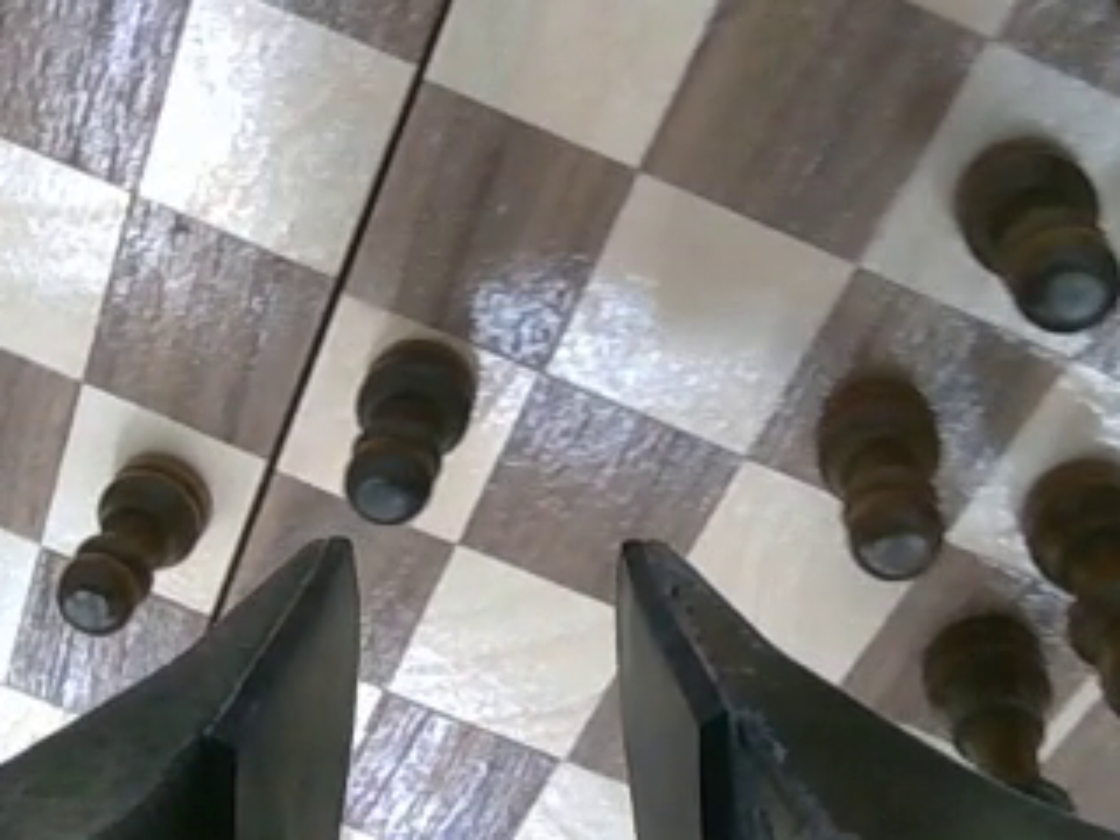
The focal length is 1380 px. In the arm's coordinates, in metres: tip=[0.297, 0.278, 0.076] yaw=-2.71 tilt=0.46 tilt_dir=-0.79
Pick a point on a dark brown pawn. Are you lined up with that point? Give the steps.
Dark brown pawn: at (155, 498)
Where the gripper would land: (530, 418)
Error right in the picture ≈ -0.051 m
Error up in the picture ≈ -0.013 m
Picture right, in the arm's axes = (cos(yaw), sin(yaw)) = (cos(-2.71), sin(-2.71)) = (-0.908, -0.418)
Picture up, in the arm's axes = (-sin(yaw), cos(yaw)) = (0.418, -0.908)
Move = error right · picture right + error up · picture up = -0.051 · (-0.908, -0.418) + (-0.013) · (0.418, -0.908) = (0.041, 0.033) m
Target = tip + move = (0.297, 0.278) + (0.041, 0.033) = (0.338, 0.311) m
Length of the move = √(0.041² + 0.033²) = 0.053 m
Lined up (within 0.02 m)? 0.053 ≥ 0.02, so no
